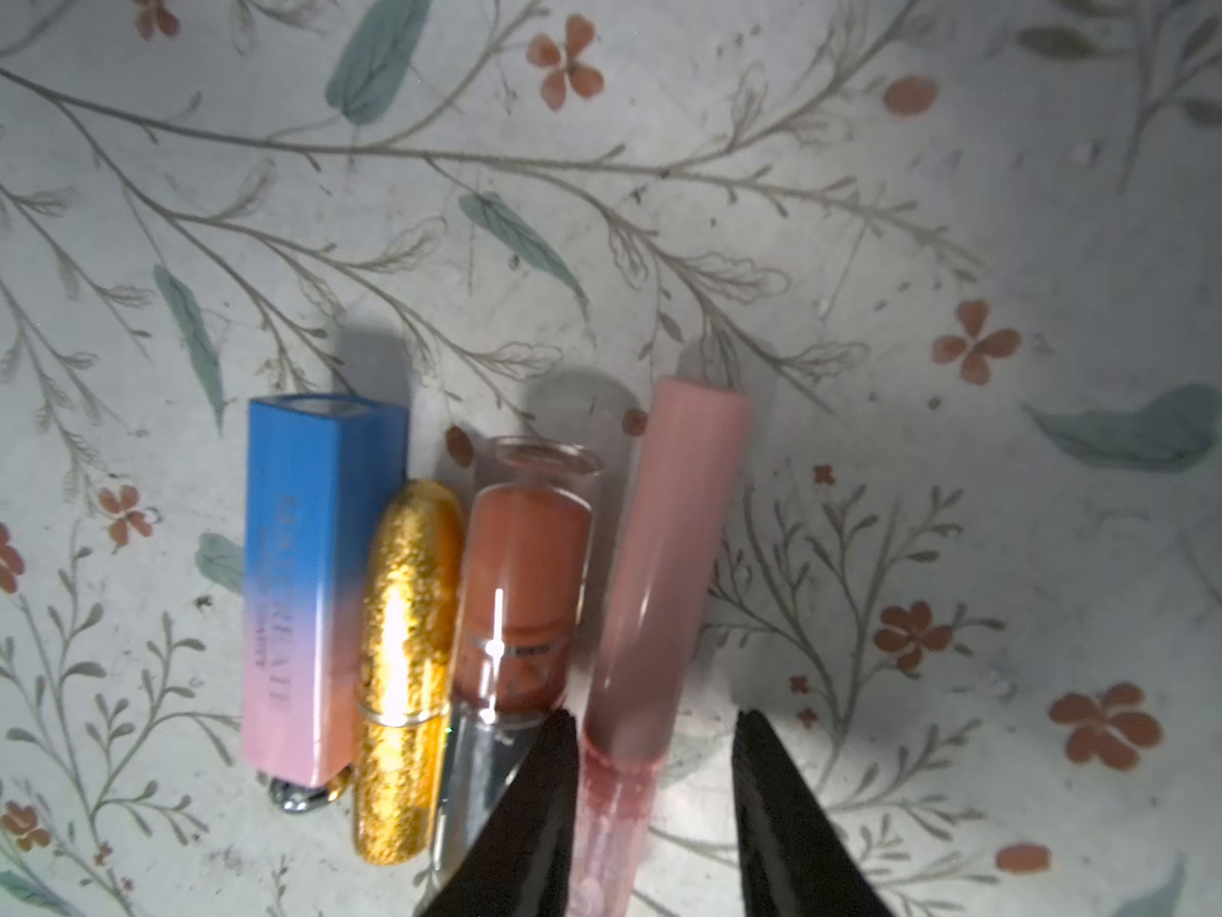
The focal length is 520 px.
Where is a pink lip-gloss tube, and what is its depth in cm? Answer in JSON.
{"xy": [625, 673], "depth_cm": 8.9}
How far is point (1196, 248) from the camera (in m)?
0.078
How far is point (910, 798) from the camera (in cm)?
9.8
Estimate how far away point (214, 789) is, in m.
0.132
